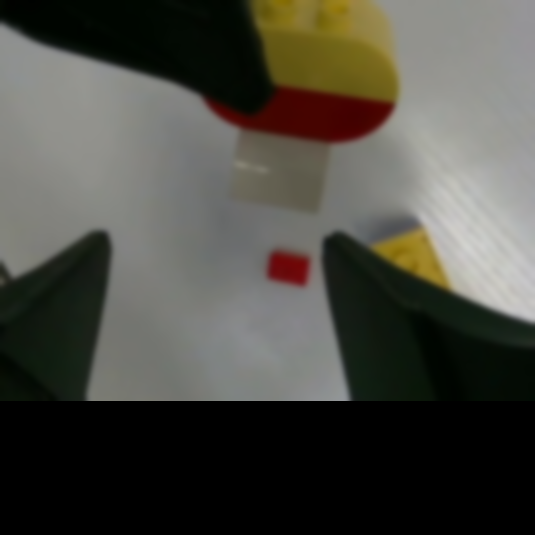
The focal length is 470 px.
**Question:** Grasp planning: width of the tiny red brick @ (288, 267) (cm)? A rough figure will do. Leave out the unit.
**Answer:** 2

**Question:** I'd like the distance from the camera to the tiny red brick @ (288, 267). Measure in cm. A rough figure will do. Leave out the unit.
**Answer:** 28

